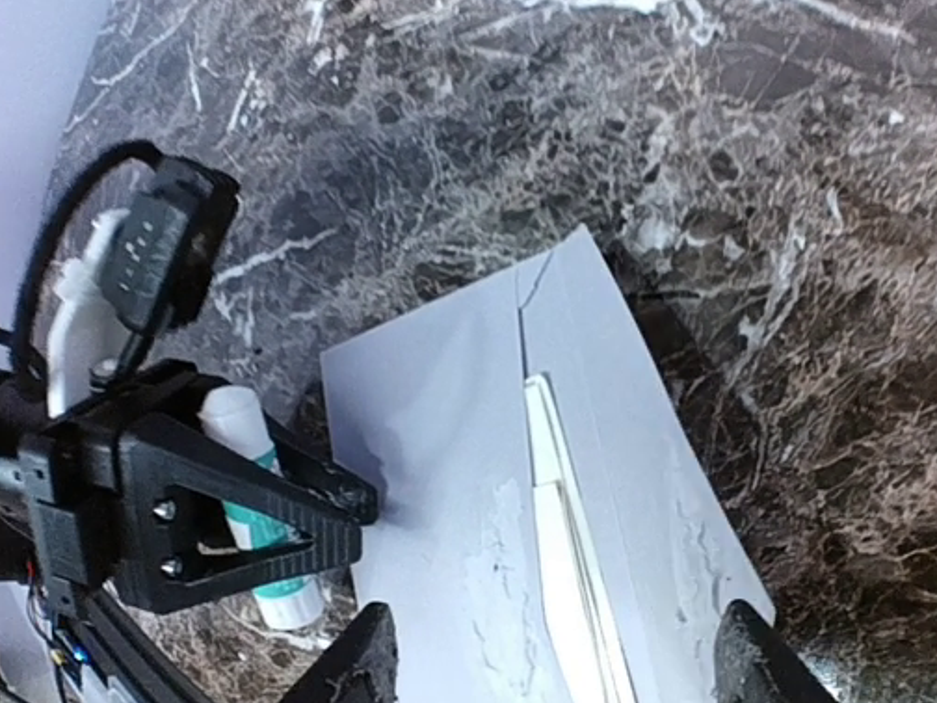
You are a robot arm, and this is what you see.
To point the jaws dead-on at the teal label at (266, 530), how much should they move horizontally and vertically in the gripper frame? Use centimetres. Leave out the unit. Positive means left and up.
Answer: (9.4, -5.7)
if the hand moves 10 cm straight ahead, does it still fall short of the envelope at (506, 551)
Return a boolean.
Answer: false
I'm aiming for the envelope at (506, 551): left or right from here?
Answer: left
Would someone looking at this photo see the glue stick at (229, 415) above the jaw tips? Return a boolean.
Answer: true
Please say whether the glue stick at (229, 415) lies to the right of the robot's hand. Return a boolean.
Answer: false
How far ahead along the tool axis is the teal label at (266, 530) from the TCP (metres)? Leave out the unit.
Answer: 0.074
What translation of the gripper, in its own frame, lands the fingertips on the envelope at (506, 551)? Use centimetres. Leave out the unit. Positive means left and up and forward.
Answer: (1.5, -5.8, 7.3)
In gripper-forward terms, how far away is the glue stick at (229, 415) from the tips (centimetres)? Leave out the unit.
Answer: 8.6
